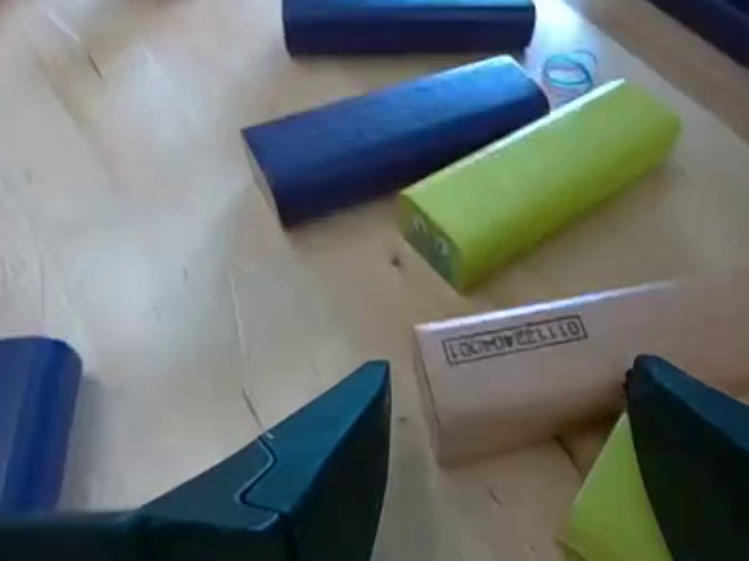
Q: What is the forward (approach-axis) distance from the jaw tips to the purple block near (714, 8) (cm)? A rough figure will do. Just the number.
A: 12
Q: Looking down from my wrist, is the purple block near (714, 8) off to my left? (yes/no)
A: No
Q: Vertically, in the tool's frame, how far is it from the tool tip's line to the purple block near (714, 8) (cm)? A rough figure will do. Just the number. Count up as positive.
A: 7
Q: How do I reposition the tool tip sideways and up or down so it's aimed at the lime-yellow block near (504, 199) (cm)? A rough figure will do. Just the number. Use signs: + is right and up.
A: [0, 3]
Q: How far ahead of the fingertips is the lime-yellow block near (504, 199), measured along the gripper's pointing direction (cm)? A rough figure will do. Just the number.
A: 4
